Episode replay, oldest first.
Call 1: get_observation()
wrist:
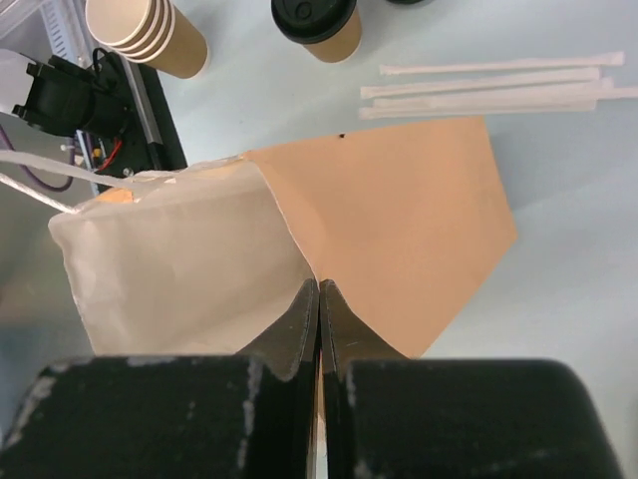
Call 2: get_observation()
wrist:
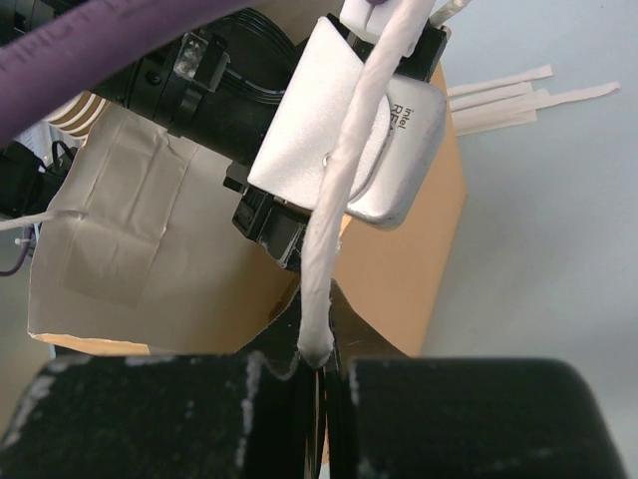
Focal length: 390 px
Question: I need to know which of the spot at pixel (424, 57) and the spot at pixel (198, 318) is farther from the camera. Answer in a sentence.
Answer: I think the spot at pixel (198, 318).

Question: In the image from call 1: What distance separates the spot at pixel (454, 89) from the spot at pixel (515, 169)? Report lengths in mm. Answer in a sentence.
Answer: My estimate is 110 millimetres.

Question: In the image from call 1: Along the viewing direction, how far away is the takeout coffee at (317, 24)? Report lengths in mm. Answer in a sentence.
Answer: The takeout coffee at (317, 24) sits about 374 millimetres away.

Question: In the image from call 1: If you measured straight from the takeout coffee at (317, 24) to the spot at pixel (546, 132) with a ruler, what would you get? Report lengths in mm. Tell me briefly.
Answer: About 256 millimetres, straight-line.

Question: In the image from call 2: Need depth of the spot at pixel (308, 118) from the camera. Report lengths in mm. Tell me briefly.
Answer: Looks like 116 millimetres.

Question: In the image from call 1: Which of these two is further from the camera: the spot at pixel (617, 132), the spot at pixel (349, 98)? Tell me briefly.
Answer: The spot at pixel (349, 98), by depth.

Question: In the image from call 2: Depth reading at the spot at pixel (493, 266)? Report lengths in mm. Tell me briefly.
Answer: Around 342 millimetres.

